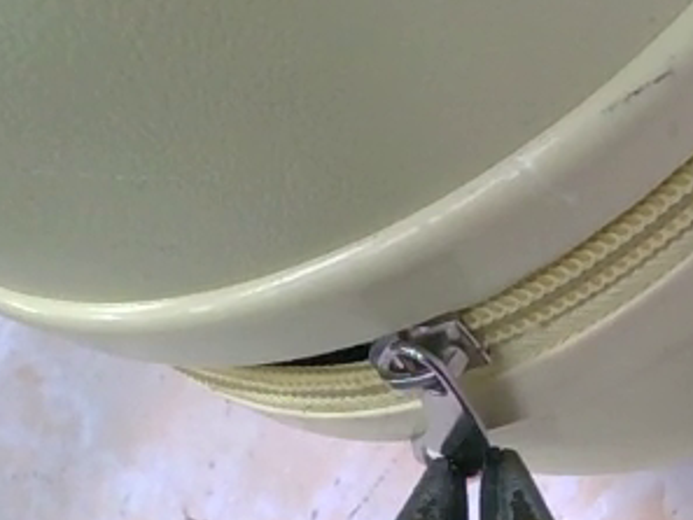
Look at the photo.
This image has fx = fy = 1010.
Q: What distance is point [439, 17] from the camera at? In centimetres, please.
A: It's about 9.2 centimetres away.
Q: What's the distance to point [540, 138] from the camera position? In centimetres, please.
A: The camera is 10.3 centimetres from point [540, 138].
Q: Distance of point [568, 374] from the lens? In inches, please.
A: The depth is 5.1 inches.
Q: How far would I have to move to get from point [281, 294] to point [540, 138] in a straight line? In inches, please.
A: It's about 1.4 inches.
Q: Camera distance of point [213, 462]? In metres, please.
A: That's 0.325 metres.
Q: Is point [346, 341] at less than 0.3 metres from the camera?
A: yes
